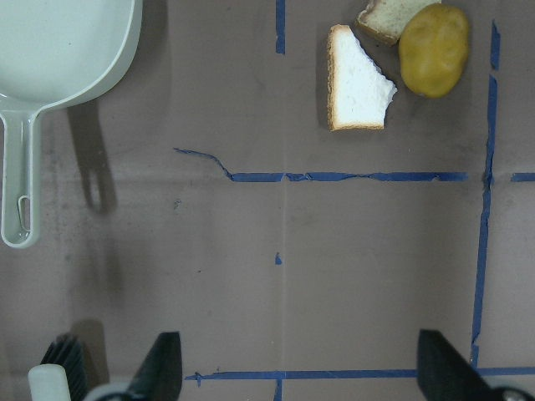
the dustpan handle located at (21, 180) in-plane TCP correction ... 0.243 meters to the left; 0.054 meters up
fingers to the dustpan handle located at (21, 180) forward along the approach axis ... 0.206 meters
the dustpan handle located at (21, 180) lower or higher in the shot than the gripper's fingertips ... higher
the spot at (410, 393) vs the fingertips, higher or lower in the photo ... lower
